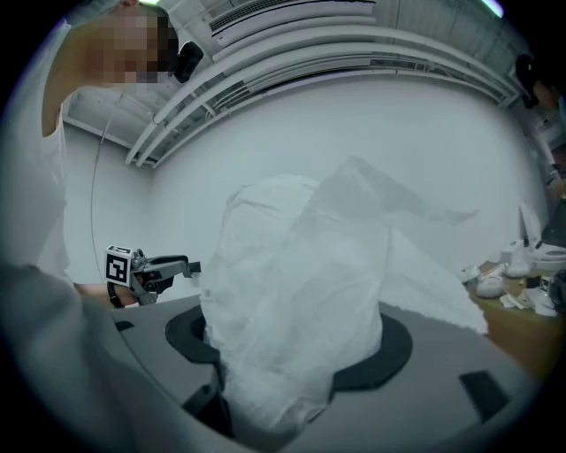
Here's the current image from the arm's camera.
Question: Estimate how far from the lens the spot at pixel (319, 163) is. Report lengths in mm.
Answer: 830 mm

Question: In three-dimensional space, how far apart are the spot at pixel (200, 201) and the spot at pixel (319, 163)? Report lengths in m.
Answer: 1.085 m

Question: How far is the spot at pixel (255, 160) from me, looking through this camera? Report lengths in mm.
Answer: 984 mm

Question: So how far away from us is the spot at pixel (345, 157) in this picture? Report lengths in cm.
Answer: 78.1 cm

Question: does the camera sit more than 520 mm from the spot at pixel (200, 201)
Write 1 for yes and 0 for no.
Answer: 1

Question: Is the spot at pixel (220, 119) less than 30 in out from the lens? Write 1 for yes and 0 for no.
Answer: 0

